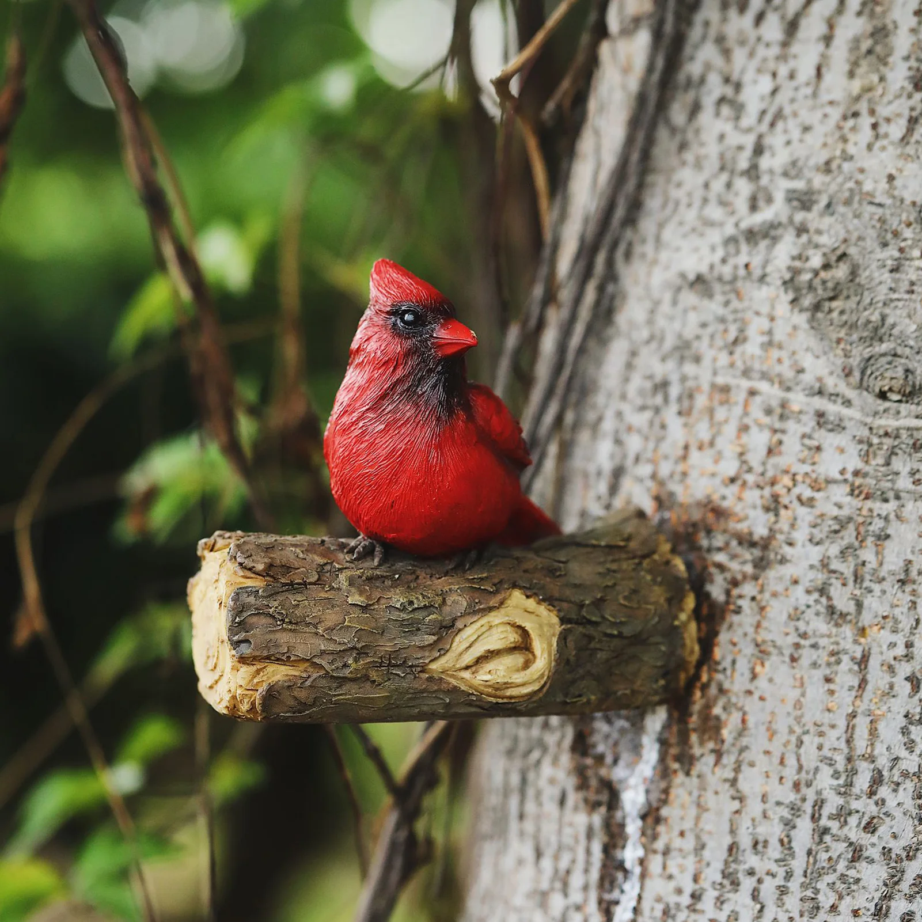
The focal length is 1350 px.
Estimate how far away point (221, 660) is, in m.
0.427
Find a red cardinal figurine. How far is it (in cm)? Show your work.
Pixel: (423, 431)
Edge pixels: (376, 262), (462, 549)
Size in the image = sqrt((462 - 376)**2 + (549 - 262)**2) = 300 px
Actual size ~ 10.1 cm
Depth = focal length * actual size / size in the image = 1350 * 10.1 / 300 = 45.5 cm
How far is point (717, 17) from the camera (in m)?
0.522
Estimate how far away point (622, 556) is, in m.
0.489
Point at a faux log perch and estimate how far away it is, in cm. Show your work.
Pixel: (440, 629)
Edge pixels: (193, 633), (694, 621)
Size in the image = sqrt((694 - 193)**2 + (633 - 621)**2) = 501 px
Actual size ~ 16.4 cm
Depth = focal length * actual size / size in the image = 1350 * 16.4 / 501 = 44.2 cm
